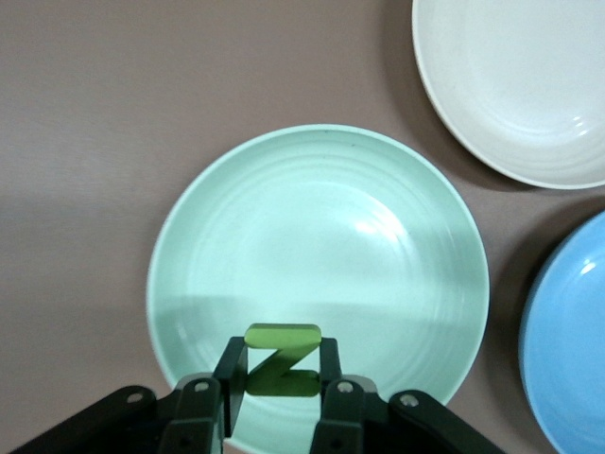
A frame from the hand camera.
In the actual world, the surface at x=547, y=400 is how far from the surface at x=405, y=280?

0.124 m.

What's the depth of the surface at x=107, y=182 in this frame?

0.225 m.

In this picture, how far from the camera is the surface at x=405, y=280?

0.240 m.

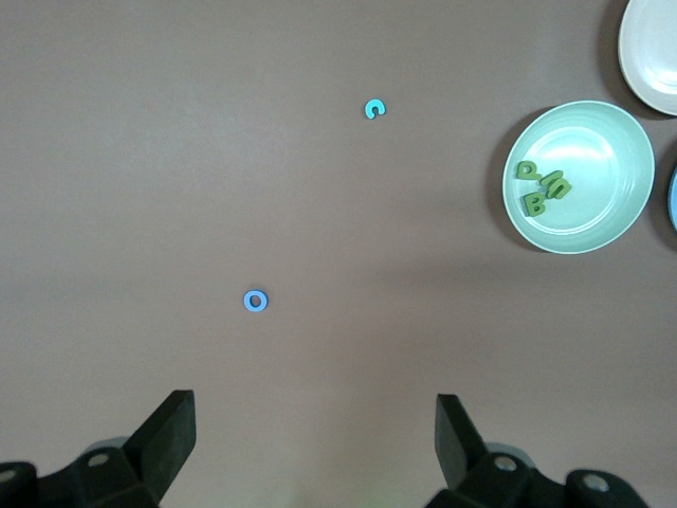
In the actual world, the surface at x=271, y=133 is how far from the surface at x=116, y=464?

0.494 m.

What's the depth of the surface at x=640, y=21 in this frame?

0.504 m.

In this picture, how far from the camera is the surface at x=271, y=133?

0.545 m.

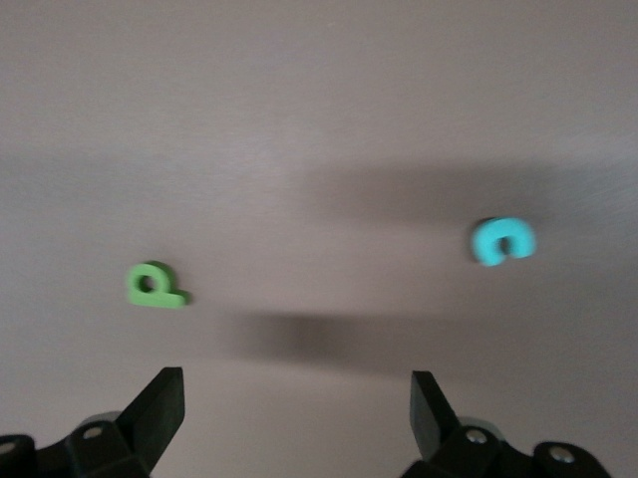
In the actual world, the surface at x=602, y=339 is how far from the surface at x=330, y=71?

0.195 m.

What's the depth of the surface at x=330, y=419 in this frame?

0.220 m.

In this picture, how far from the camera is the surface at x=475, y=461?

0.094 m.

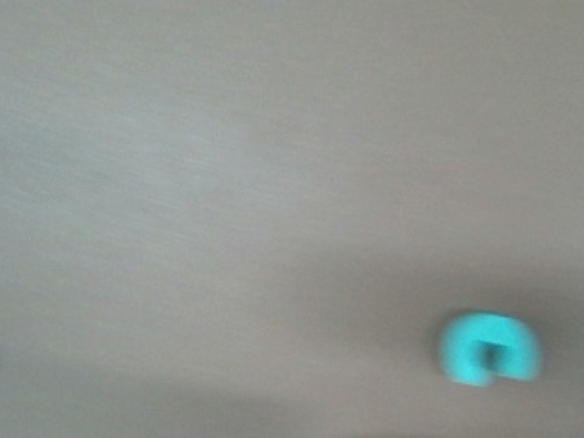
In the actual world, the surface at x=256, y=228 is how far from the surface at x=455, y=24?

0.087 m.

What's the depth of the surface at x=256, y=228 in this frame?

0.206 m.

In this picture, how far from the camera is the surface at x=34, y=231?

0.216 m.

